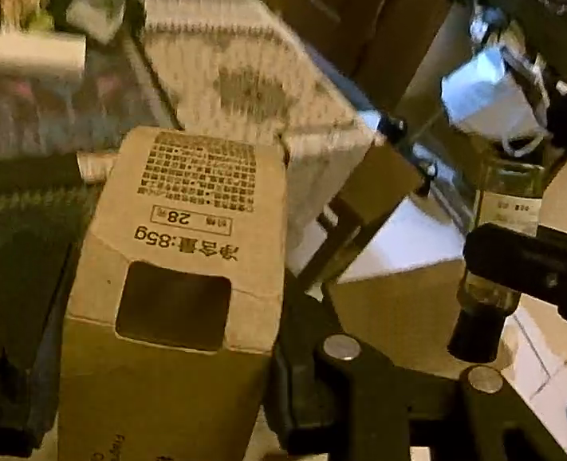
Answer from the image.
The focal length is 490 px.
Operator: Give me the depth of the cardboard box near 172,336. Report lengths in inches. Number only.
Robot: 3.5
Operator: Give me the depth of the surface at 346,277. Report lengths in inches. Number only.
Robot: 56.8
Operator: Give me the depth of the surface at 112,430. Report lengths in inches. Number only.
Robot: 3.5
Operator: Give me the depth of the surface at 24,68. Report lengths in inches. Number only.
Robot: 16.6
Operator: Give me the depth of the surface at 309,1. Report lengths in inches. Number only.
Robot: 83.0
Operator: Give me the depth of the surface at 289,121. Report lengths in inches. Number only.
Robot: 21.1
